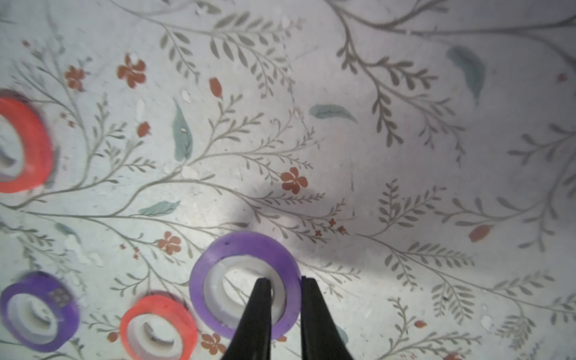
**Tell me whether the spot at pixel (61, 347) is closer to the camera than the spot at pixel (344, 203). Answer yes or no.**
no

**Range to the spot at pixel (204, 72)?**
approx. 0.108 m

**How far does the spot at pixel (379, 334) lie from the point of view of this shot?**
approx. 0.127 m

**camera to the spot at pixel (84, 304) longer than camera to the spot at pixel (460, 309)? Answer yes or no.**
yes

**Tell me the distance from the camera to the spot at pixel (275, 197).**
approx. 0.117 m

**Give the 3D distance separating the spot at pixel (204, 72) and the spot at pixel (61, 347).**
approx. 0.230 m

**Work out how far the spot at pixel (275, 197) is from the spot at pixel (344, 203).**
approx. 0.039 m

